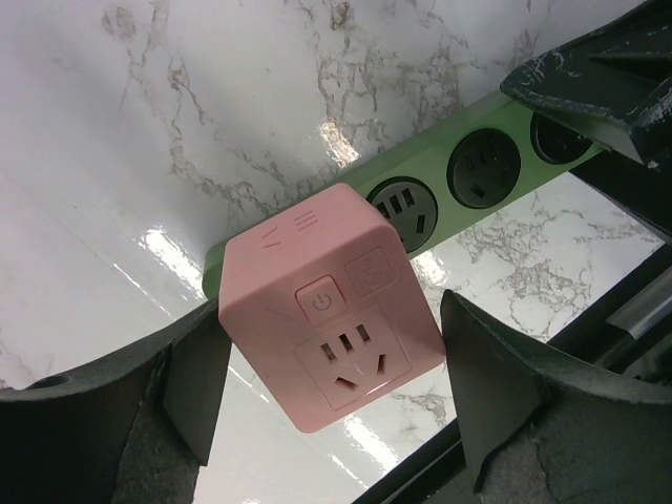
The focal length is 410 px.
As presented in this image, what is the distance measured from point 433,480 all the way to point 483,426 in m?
0.208

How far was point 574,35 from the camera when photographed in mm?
215

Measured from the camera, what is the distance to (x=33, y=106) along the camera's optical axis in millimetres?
174

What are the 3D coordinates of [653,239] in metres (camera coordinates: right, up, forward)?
(0.200, 0.009, 0.262)

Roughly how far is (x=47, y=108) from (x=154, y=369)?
0.502ft

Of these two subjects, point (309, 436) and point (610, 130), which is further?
point (309, 436)

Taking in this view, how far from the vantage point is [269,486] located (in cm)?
25.0

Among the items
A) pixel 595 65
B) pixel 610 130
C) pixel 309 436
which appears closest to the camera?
pixel 610 130

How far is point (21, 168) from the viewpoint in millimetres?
179

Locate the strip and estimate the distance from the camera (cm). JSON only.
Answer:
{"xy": [494, 158], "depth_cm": 19.0}

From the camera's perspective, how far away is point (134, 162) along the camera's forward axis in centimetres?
18.8

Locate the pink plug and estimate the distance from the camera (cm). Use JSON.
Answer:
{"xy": [331, 305], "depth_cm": 12.7}

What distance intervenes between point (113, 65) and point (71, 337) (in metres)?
0.131

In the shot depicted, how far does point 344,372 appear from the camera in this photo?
0.448 ft

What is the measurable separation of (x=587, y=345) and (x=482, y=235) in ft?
0.422

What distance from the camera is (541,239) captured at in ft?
0.801

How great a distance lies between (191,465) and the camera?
0.105 meters

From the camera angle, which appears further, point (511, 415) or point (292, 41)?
point (292, 41)

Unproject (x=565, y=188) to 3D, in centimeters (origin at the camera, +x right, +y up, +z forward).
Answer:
(13.0, 3.8, 23.8)
